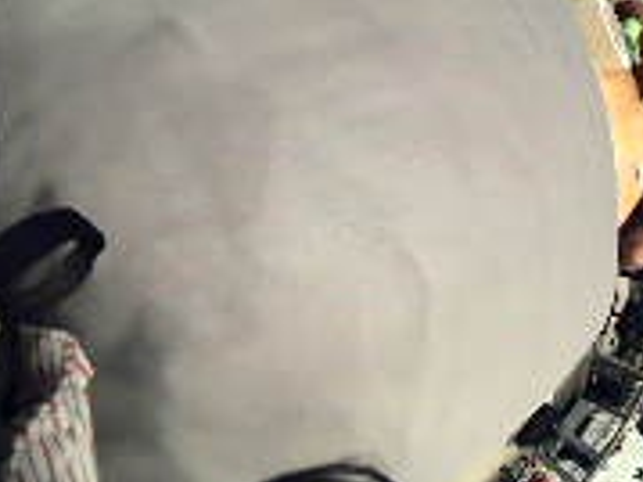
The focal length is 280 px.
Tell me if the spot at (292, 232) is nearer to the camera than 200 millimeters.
Yep.
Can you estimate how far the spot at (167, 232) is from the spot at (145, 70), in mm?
Approx. 87 millimeters.
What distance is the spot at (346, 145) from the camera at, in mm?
Approx. 153 millimeters.
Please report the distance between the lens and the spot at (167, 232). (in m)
Approx. 0.125 meters.
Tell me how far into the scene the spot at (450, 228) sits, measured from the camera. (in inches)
Approx. 7.0 inches.
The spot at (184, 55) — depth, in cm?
Approx. 12.5 centimeters.
